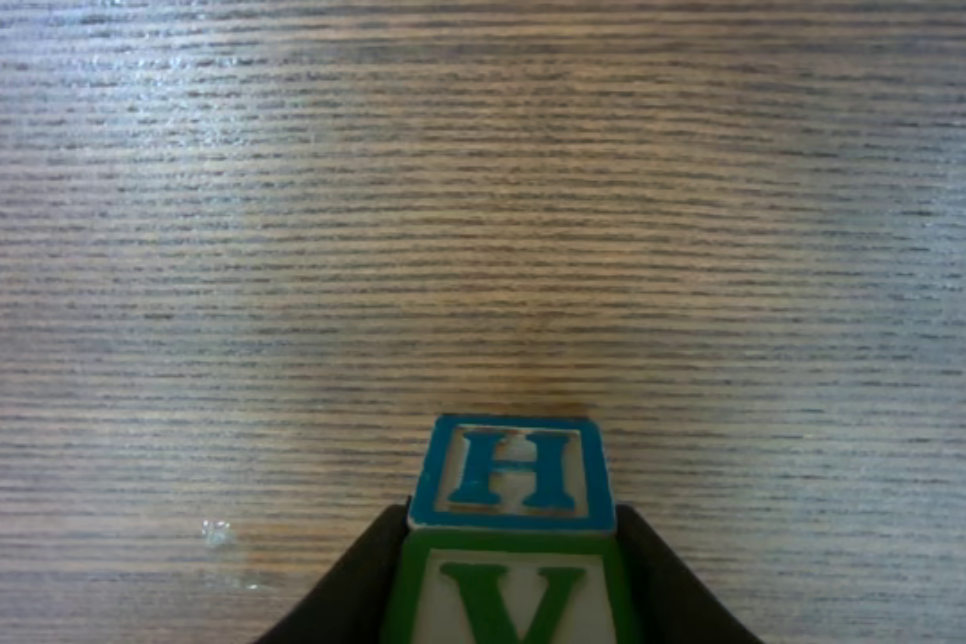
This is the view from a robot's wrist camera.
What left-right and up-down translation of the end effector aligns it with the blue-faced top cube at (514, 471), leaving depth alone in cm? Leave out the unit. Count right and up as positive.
0.1, 1.2
